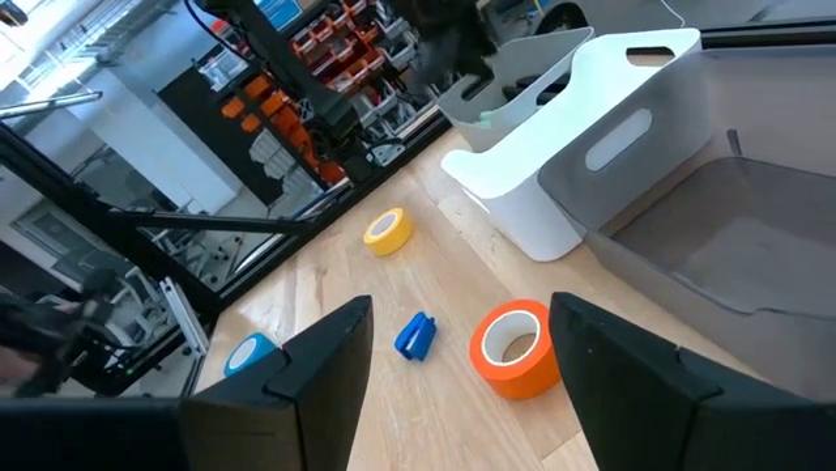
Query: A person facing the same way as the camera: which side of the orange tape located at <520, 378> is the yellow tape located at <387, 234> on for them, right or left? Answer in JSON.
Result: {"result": "left"}
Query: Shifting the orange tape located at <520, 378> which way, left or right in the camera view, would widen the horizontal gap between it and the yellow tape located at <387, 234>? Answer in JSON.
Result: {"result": "right"}
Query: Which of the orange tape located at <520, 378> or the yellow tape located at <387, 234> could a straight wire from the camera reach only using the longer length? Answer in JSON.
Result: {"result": "the yellow tape"}
